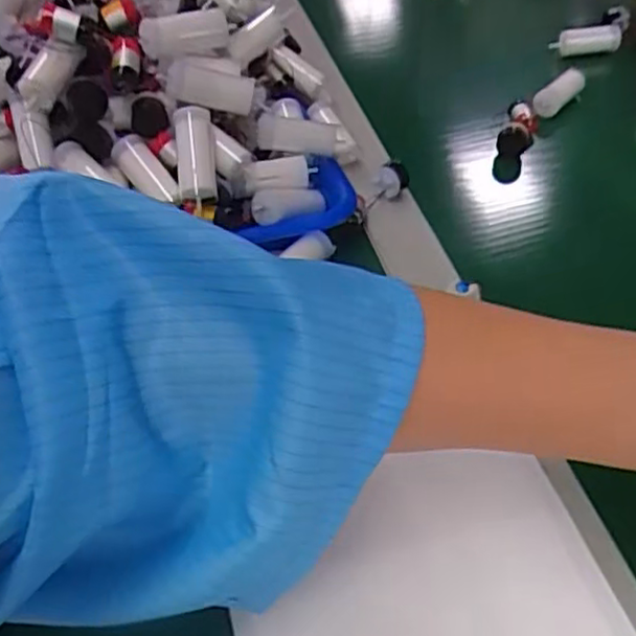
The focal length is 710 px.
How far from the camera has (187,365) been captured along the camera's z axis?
0.241 metres

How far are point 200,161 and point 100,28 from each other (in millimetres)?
88

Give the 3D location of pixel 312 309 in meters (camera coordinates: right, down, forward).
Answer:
(-0.002, -0.003, 0.227)

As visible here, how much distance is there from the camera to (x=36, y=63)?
374 millimetres

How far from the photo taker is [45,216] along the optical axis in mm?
219

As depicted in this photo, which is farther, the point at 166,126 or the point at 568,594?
the point at 166,126

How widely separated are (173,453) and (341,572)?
0.093m

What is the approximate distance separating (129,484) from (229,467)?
0.034 meters

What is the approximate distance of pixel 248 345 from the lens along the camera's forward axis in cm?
23.6

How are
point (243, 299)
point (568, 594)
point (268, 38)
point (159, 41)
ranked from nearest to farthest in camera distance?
point (243, 299), point (568, 594), point (159, 41), point (268, 38)

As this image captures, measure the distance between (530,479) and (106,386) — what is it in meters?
0.175

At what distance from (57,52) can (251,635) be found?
0.317m

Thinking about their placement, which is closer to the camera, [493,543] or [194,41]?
[493,543]

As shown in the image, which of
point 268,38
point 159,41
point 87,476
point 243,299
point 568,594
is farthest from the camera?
point 268,38

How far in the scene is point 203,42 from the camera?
0.426 meters

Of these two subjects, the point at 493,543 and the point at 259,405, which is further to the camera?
the point at 493,543

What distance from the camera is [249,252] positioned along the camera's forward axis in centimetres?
22.8

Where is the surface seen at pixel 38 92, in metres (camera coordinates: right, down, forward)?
(-0.146, -0.117, 0.375)

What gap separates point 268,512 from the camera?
0.748 feet

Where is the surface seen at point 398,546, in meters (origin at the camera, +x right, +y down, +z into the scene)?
(0.033, 0.094, 0.284)

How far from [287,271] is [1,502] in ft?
0.363

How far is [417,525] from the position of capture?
0.942 feet

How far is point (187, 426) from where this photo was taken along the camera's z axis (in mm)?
240
